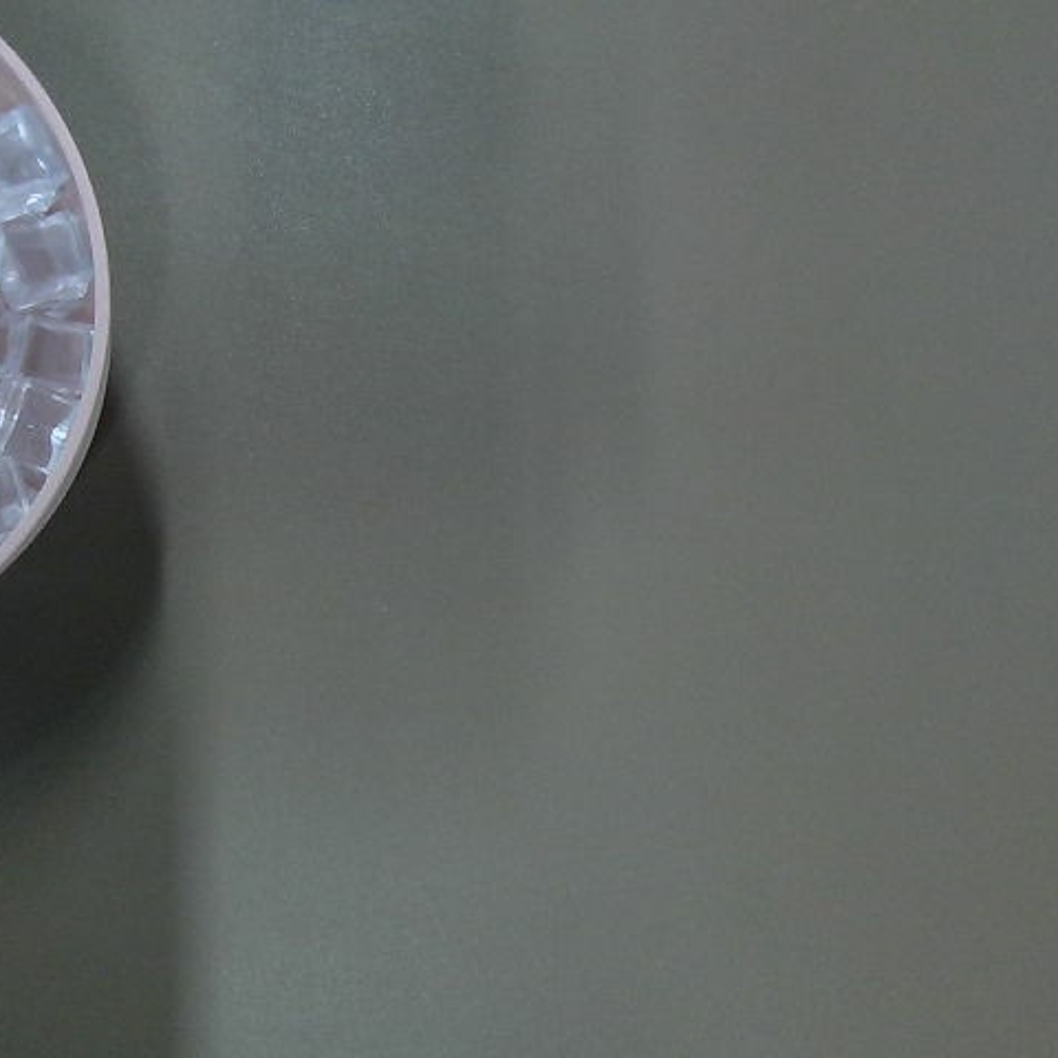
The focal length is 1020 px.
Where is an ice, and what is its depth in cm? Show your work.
Location: (45, 254)
Opposite edges: (36, 218), (51, 303)
Span in pixels = sqrt((51 - 36)^2 + (303 - 218)^2) = 86 px
Physical span ≈ 2.4 cm
Depth = focal length * physical span / span in pixels = 1020 * 2.4 / 86 = 28.5 cm
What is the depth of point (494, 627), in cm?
36.3
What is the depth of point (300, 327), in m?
0.364
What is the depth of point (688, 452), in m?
0.370
